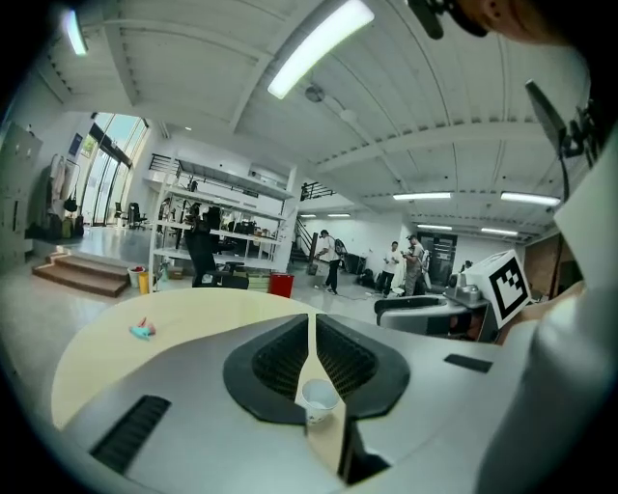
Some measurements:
Estimate how far from the lens the point at (332, 219) is. -> 5.85 m
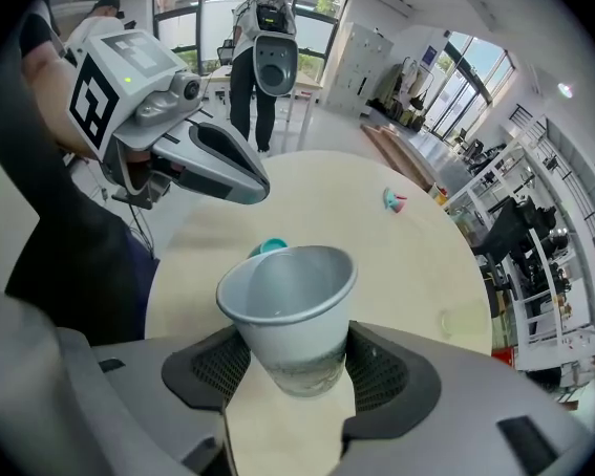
Estimate how far from the lens the point at (209, 224) is. -> 0.28 m
